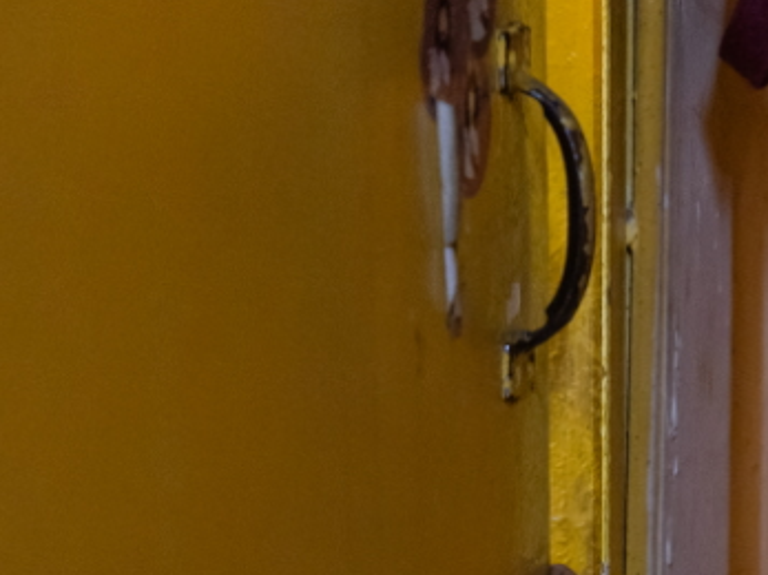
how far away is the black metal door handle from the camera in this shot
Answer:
~962 mm
